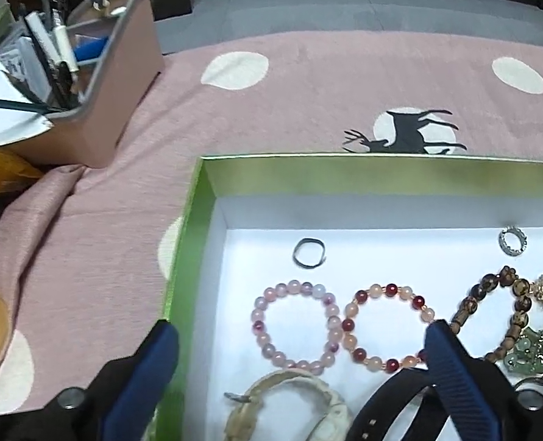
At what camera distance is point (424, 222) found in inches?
9.07

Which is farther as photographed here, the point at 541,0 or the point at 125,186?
the point at 541,0

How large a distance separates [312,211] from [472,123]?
0.190m

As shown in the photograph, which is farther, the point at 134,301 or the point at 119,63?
the point at 119,63

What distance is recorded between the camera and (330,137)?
299 mm

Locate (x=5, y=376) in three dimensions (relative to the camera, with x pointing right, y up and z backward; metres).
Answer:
(-0.196, -0.111, -0.205)

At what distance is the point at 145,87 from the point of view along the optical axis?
0.358 metres

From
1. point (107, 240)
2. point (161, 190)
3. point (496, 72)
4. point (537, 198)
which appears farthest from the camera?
point (496, 72)

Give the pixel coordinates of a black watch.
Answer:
(383,438)

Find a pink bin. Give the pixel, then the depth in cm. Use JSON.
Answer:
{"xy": [105, 81], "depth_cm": 28.0}

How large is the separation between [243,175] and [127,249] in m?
0.112

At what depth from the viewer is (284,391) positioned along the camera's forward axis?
0.629 ft

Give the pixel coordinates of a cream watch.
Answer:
(294, 438)

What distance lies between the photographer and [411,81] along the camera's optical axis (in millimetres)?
334

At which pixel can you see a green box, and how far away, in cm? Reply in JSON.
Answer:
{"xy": [203, 179], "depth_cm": 19.7}

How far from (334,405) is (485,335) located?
0.110 metres

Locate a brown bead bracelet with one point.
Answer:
(495, 313)

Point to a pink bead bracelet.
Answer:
[297,322]

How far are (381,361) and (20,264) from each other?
10.36 inches

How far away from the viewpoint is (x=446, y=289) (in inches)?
8.42

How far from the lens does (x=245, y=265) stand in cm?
23.8

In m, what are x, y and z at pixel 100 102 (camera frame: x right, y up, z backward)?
(-0.144, 0.097, -0.278)

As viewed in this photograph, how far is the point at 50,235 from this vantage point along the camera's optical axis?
0.886ft
